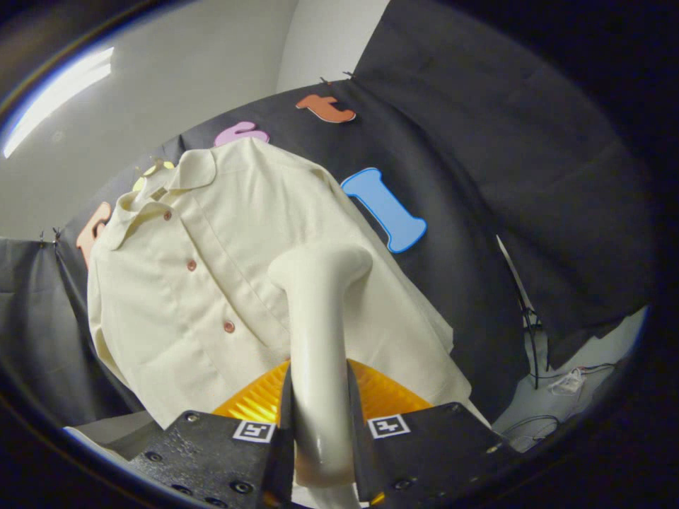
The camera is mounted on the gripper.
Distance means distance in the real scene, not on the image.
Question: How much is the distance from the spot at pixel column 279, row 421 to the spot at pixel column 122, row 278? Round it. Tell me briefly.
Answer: Somewhere around 32cm.

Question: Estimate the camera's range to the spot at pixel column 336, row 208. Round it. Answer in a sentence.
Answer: I'd estimate 27cm.

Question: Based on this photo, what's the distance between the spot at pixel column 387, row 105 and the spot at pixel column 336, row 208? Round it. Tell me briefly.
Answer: Somewhere around 89cm.

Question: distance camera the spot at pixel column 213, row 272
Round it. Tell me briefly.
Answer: Around 23cm.

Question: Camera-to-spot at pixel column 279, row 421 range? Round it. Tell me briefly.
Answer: Depth: 7cm.

